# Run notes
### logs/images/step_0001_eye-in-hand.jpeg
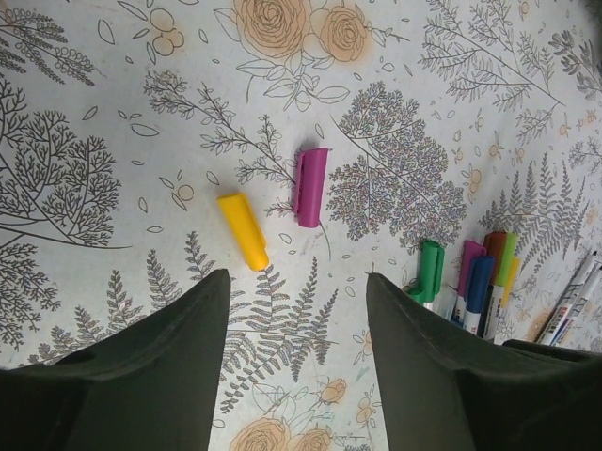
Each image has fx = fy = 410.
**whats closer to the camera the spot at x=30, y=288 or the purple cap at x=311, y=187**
spot at x=30, y=288

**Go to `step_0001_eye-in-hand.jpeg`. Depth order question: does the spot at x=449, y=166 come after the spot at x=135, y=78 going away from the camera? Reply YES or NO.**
YES

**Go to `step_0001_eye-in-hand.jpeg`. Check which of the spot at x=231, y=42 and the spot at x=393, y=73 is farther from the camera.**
spot at x=393, y=73

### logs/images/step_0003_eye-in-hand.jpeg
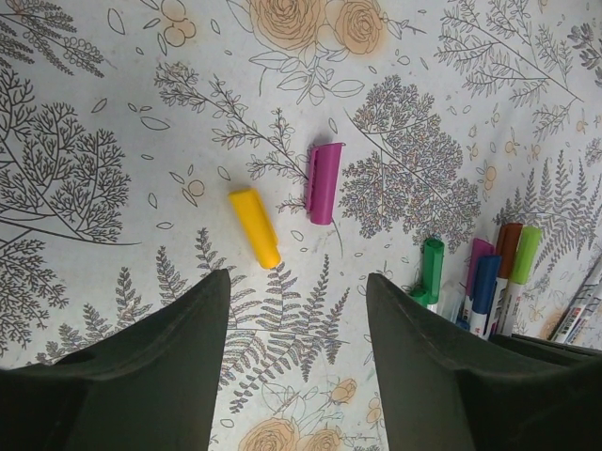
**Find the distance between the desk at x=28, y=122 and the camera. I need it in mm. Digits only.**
146

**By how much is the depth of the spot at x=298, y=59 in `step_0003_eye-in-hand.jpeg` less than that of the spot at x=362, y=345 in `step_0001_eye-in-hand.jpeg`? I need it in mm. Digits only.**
72

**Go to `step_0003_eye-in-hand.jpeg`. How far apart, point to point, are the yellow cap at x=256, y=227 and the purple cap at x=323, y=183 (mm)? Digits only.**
41

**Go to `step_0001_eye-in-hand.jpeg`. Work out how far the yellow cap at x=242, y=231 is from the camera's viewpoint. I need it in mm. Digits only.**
193

